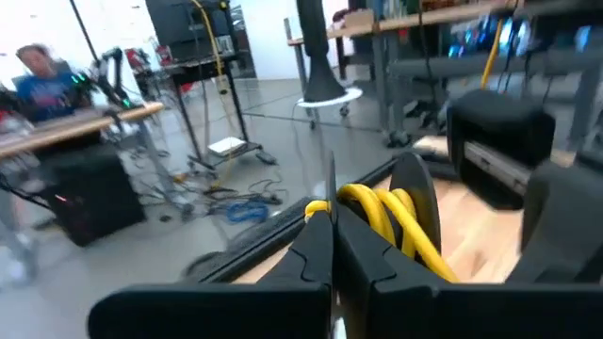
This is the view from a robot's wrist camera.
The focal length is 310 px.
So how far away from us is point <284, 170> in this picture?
2.63 meters
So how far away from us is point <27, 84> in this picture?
2.41 meters
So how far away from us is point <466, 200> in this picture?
0.46 meters
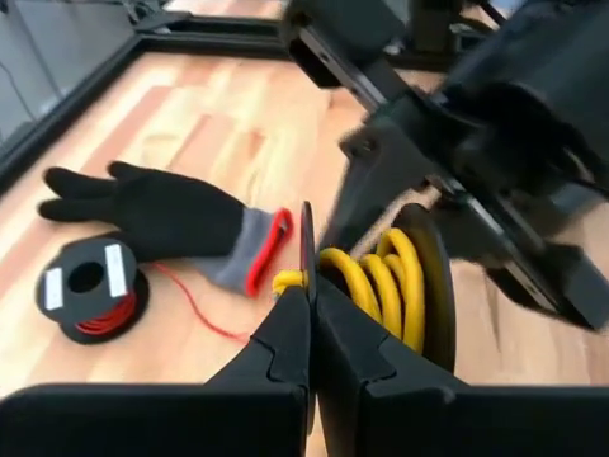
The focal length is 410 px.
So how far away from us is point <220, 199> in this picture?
0.33 meters
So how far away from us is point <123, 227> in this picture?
0.32 meters
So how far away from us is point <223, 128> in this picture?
0.43 meters
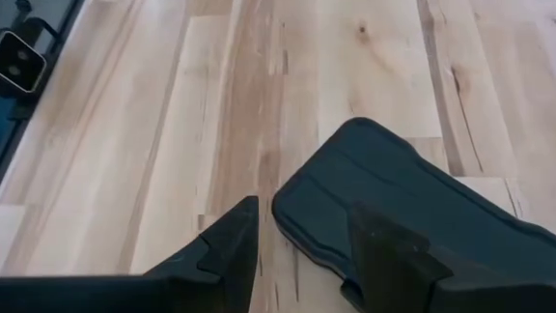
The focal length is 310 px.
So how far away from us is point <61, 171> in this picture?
0.26 meters
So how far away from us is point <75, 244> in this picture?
0.23 meters
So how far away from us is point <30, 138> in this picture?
0.28 meters
